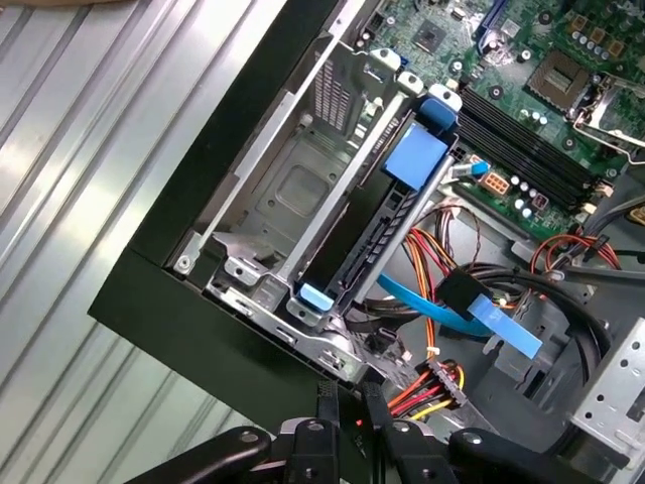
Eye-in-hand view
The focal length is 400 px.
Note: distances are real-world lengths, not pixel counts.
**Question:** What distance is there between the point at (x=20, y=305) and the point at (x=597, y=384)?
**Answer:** around 43.1 cm

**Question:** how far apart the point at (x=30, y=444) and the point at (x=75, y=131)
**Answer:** around 28.0 cm

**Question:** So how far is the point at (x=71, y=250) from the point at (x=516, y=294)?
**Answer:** around 38.3 cm

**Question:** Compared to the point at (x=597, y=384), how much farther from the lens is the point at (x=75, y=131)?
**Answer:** around 15.4 cm

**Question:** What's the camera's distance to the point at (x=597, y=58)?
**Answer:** around 33.1 cm

